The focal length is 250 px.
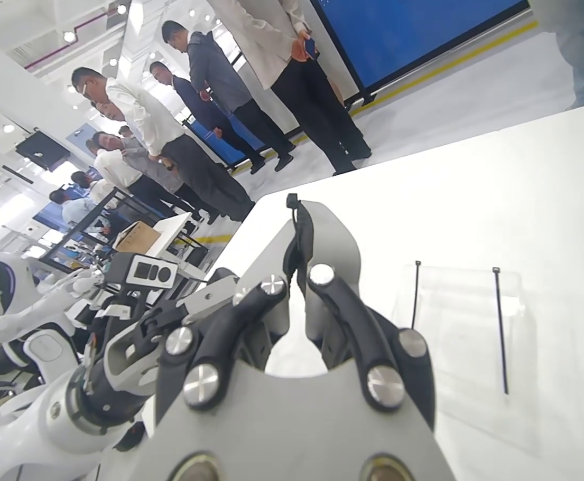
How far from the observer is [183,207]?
2857 mm

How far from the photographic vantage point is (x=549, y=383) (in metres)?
0.171

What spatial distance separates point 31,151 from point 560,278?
4.778 metres

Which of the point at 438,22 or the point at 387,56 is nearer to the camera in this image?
the point at 438,22

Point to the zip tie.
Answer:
[293,200]

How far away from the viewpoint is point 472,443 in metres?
0.182

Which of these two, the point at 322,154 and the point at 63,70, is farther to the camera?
the point at 63,70

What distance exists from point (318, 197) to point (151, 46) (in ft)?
16.680

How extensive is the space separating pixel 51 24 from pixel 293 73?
13.312 feet

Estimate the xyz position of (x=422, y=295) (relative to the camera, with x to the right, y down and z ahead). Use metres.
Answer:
(0.147, 0.060, 0.264)

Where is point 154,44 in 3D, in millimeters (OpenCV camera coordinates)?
(-2242, -3237, 3747)

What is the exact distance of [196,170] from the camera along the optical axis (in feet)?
5.849

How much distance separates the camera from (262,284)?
8.4 cm

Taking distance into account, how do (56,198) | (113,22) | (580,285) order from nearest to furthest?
1. (580,285)
2. (56,198)
3. (113,22)

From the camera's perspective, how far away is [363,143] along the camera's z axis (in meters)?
1.548

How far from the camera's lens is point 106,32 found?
3.539 m

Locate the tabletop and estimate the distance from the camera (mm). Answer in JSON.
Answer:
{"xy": [489, 182], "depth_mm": 279}

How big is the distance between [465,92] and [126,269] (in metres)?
1.864

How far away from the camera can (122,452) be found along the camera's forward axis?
172.1cm
